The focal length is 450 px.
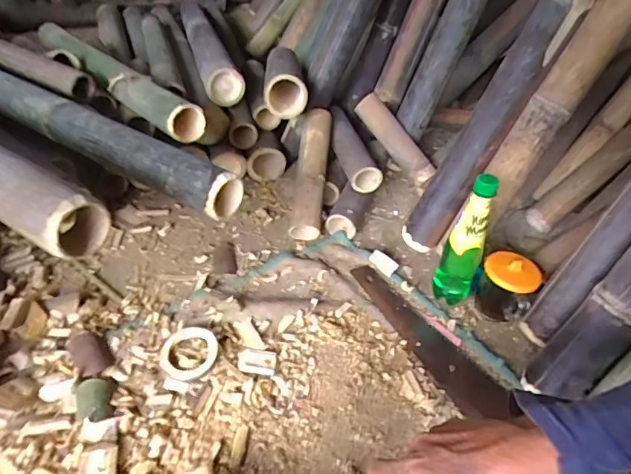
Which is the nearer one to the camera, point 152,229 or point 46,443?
point 46,443

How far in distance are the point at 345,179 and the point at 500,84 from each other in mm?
313

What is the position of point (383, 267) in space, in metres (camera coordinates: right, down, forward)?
(0.113, 0.051, 0.751)

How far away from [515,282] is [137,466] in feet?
1.740

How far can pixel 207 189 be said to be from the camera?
0.546 m

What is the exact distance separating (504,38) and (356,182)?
0.610m

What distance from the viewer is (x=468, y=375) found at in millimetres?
612

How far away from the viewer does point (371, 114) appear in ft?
2.939

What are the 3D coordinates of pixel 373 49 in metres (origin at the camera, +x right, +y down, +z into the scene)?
(0.131, -0.425, 1.027)

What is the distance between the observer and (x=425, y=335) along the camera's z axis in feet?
2.153

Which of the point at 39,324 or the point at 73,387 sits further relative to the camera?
the point at 39,324

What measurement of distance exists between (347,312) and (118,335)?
31.8 cm

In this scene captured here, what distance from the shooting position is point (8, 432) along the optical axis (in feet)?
1.606

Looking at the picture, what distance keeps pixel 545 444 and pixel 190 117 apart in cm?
60.2

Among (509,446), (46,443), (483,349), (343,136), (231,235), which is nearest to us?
(509,446)

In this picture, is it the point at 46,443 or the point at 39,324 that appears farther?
the point at 39,324

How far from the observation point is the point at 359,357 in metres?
0.619

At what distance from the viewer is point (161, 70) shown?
89.1cm

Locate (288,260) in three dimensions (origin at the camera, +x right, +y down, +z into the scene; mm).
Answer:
(-45, 39, 743)

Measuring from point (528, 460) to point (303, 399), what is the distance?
0.304 m

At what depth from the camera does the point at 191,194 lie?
55.1cm

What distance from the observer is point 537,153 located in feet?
2.161

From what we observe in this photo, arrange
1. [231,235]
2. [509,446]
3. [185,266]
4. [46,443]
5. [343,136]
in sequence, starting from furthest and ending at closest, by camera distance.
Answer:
[343,136] → [231,235] → [185,266] → [46,443] → [509,446]
